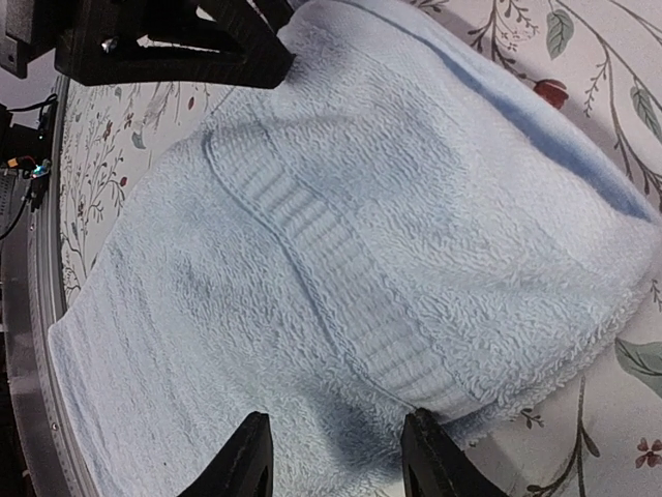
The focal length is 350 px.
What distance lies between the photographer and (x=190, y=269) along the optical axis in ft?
0.452

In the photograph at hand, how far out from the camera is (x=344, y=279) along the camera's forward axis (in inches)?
4.10

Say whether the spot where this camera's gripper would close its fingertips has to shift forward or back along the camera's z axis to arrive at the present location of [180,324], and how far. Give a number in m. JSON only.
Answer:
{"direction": "forward", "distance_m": 0.046}

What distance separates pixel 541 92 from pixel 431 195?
53 mm

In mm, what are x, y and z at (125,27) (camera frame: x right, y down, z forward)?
(-72, -76, 91)

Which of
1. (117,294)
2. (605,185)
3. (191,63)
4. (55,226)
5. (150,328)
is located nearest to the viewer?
(605,185)

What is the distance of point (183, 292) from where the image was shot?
0.454ft

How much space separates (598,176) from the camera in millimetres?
76

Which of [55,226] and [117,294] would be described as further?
[55,226]

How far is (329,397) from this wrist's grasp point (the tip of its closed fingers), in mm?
10

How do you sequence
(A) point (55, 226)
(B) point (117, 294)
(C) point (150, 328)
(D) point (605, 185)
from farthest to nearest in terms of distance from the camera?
(A) point (55, 226) > (B) point (117, 294) > (C) point (150, 328) > (D) point (605, 185)

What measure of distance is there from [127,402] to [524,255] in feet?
0.693

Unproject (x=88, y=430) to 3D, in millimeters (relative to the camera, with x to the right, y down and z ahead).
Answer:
(-183, 138, 195)

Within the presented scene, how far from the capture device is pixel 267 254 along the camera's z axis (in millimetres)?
119

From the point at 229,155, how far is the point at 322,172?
39mm

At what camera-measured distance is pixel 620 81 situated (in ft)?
0.254

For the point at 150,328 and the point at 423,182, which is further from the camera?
the point at 150,328

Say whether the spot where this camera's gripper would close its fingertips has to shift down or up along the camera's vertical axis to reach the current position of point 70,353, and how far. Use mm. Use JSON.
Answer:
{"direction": "down", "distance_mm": 31}

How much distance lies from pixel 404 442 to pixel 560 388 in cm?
4.8

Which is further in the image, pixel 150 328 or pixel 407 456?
pixel 150 328

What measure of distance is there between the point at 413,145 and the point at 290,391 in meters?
0.085

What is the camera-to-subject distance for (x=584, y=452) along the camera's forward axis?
0.237ft

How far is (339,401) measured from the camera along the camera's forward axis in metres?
0.098

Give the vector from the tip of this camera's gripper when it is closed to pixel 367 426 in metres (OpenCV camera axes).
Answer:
(0.009, 0.001, 0.001)

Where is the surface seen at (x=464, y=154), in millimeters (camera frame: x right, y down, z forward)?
(35, -24, 87)

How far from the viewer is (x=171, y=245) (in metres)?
0.149

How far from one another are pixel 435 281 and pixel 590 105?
7.5 centimetres
